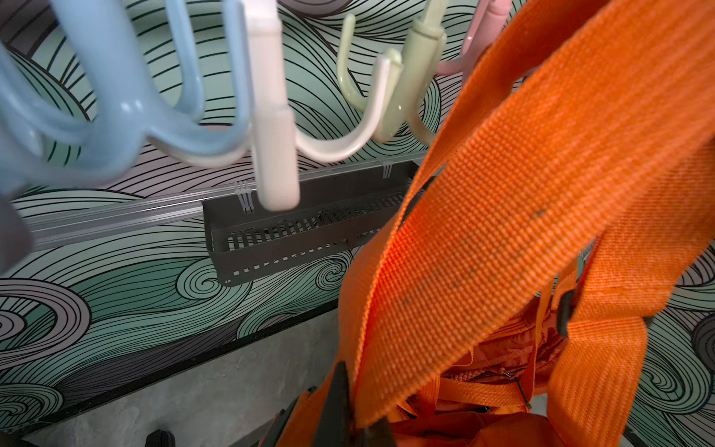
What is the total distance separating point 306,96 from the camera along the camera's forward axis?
0.408 metres

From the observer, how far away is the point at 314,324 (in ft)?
2.204

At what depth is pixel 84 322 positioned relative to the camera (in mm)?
447

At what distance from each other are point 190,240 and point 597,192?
0.533m

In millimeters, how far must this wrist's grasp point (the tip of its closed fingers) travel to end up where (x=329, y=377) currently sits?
34

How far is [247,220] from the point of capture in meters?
0.437

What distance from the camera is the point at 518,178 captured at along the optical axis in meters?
0.063

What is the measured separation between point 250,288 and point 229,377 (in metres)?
0.189

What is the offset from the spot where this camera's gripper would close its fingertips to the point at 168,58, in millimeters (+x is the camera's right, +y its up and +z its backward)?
(-227, 247, -214)

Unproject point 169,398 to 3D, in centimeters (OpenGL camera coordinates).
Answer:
(-38.8, -33.7, -53.0)

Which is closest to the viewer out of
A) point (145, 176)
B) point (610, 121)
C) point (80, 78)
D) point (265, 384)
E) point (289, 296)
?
point (610, 121)

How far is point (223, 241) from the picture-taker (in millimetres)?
406

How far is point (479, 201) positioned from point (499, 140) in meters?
0.016

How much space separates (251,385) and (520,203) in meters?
0.653

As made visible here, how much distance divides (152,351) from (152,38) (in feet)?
1.855

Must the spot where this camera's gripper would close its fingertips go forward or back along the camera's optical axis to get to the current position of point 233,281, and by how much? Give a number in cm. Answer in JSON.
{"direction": "forward", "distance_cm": 25.0}

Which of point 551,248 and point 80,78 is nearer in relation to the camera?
point 551,248

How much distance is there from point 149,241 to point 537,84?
21.06 inches

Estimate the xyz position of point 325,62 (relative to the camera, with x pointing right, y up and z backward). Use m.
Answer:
(-0.043, 0.242, -0.391)

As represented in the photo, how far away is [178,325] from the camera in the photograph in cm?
54.8

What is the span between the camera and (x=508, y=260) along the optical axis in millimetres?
61

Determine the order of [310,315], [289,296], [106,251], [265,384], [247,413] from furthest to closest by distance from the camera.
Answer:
[310,315], [289,296], [265,384], [247,413], [106,251]

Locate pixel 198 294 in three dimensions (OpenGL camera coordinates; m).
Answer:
(-0.327, -0.132, -0.531)

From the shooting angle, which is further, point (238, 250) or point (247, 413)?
point (247, 413)

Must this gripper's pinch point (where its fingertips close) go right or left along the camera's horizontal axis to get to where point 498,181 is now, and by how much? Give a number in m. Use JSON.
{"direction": "right", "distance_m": 0.038}

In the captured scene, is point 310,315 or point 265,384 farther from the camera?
point 310,315

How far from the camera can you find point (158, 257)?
0.447 metres
